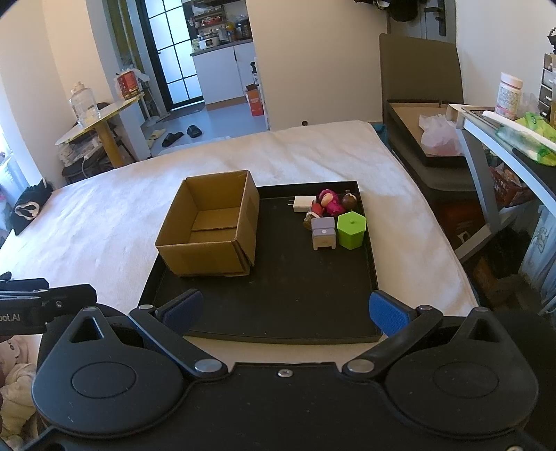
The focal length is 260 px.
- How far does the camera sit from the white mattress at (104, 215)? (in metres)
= 0.680
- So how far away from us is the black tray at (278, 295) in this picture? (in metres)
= 0.409
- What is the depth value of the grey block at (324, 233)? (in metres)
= 0.435
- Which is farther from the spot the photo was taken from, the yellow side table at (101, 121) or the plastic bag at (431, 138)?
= yellow side table
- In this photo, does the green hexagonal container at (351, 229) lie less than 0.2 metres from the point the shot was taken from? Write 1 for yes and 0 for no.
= 0
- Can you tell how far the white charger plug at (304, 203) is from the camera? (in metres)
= 0.529
